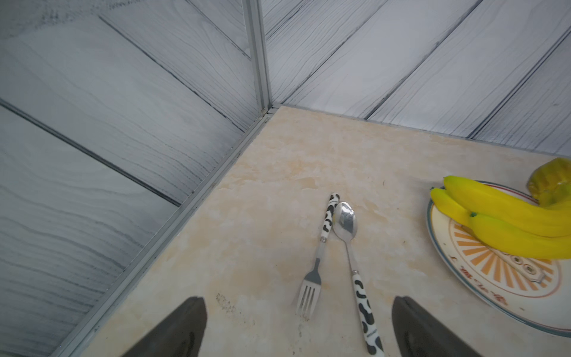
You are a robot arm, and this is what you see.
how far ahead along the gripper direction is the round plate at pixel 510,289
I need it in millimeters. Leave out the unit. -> 96
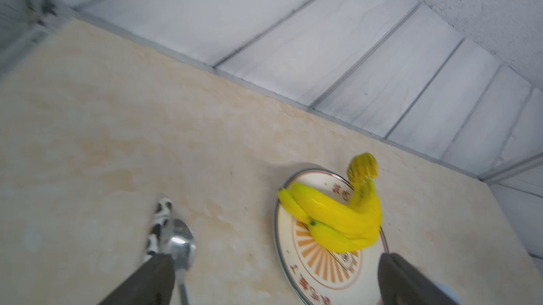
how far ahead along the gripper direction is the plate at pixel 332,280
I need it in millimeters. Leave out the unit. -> 121
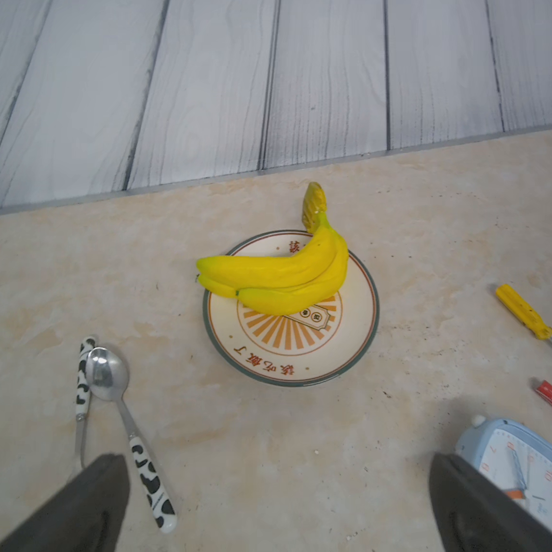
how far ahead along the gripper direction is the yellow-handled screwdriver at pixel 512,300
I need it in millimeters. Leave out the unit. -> 257
